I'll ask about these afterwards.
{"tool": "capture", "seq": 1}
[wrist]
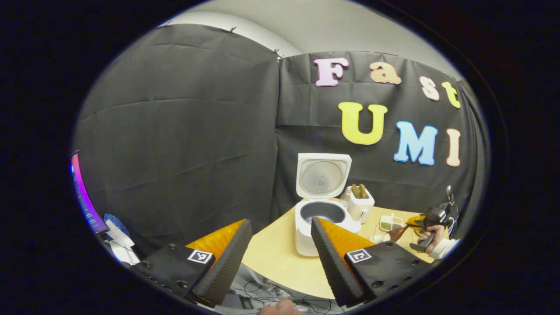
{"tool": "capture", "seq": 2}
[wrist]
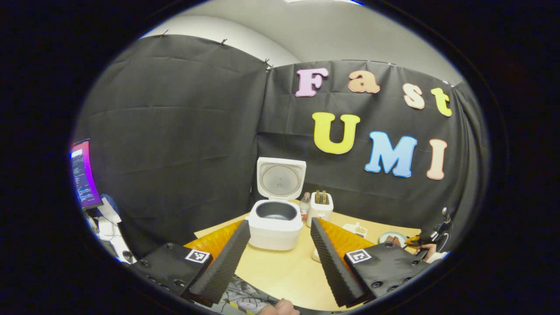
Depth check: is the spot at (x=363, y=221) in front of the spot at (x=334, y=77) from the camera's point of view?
yes
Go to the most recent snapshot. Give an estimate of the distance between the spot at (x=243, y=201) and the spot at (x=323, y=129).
1.089 m
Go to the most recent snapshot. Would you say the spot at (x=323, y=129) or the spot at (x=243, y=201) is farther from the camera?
the spot at (x=243, y=201)
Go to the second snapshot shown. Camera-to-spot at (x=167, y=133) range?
0.659 m
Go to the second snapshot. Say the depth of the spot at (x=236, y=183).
1.250 m
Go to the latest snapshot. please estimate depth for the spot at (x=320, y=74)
1.006 m
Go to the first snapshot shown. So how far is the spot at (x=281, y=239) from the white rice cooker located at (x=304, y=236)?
0.233 m
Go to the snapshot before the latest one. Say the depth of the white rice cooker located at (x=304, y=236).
0.439 m
